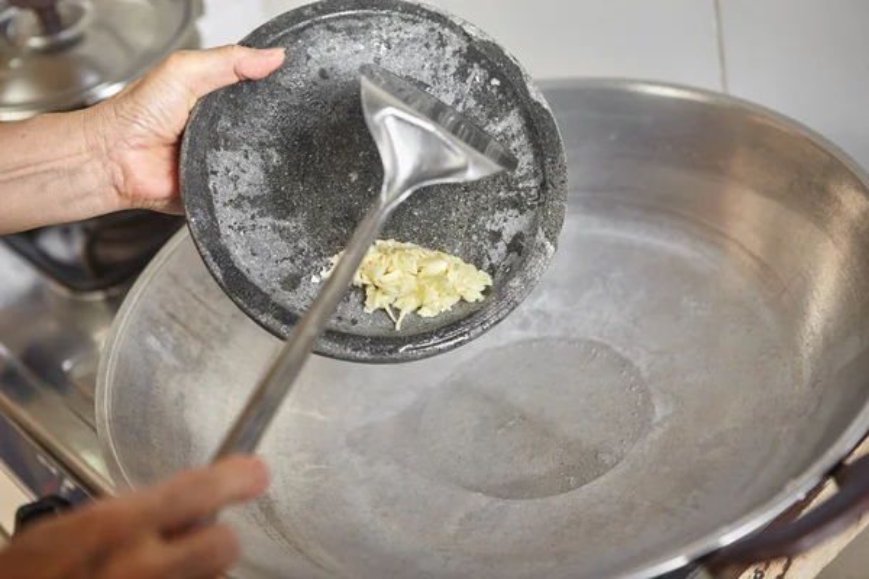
The longest measurement of the crushed garlic is around 3.4 inches.
From the lens, the crushed garlic is about 30.0 inches away.
The depth of the metal spatula is 29.1 inches.
